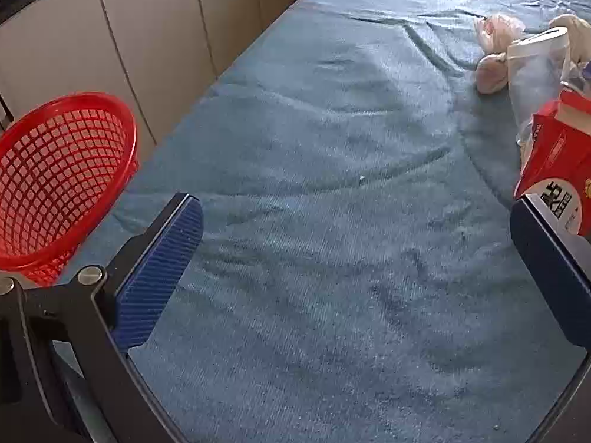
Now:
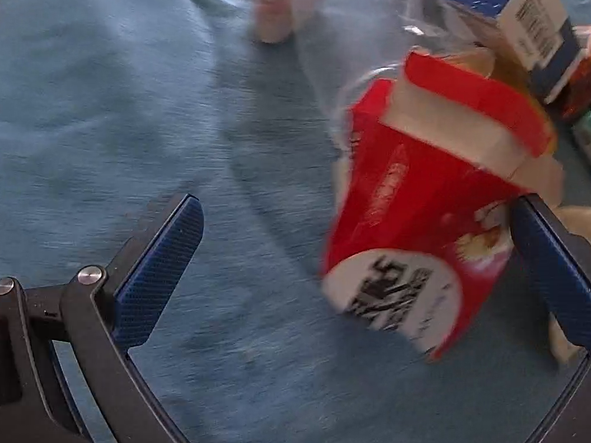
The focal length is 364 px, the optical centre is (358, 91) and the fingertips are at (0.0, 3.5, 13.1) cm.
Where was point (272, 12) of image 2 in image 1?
[490, 76]
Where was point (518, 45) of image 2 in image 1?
out of view
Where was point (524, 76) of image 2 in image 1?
out of view
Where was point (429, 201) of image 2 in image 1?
[575, 157]
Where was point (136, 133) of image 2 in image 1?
[406, 123]
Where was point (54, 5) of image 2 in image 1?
[331, 47]
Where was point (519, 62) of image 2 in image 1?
out of view
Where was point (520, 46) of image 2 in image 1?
out of view
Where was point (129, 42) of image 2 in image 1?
[396, 78]
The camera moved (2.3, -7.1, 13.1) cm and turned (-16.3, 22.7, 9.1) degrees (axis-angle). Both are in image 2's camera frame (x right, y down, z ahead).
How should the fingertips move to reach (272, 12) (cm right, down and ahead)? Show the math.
Same point in image 1: (490, 76)
Lens distortion: too large to triangulate
Depth by eye ≈ 17.6 cm
Right of the camera ≈ -4.3 cm
Down from the camera ≈ -3.9 cm
Offset = (right, down, depth) - fingertips = (-4.3, -3.9, 17.6) - (0.0, 3.5, 13.1) = (-4.3, -7.4, 4.5) cm
Between the fingers? no
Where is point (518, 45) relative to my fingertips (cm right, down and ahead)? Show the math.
Same point in image 1: out of view, so can't triangulate
Depth by eye ≈ 13.9 cm
Right of the camera ≈ 6.6 cm
Down from the camera ≈ -1.9 cm
Offset = (right, down, depth) - fingertips = (6.6, -1.9, 13.9) - (0.0, 3.5, 13.1) = (6.6, -5.4, 0.8) cm
Between the fingers? no
